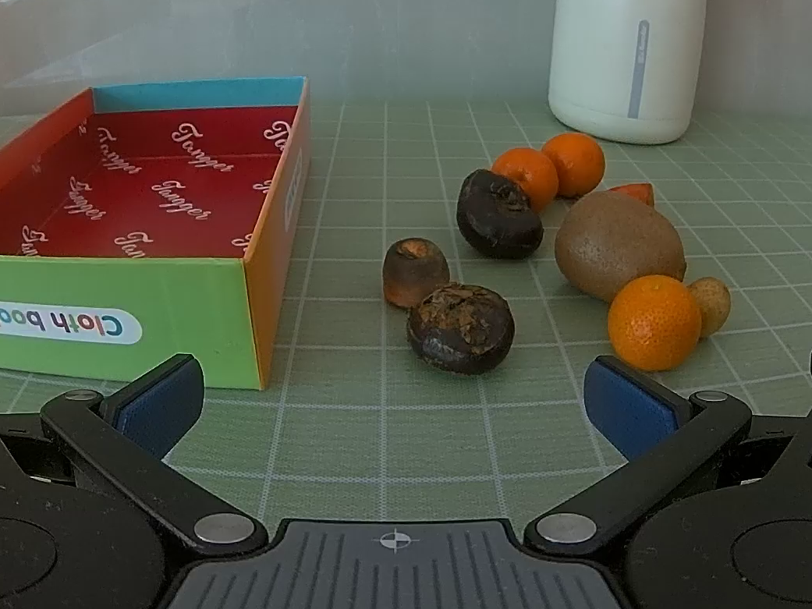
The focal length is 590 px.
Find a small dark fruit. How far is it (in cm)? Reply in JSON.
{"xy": [416, 267], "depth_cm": 24.8}
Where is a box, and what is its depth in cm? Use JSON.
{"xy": [125, 235], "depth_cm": 30.4}
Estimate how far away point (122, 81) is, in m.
0.549
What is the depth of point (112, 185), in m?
0.359
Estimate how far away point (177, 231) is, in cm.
30.8
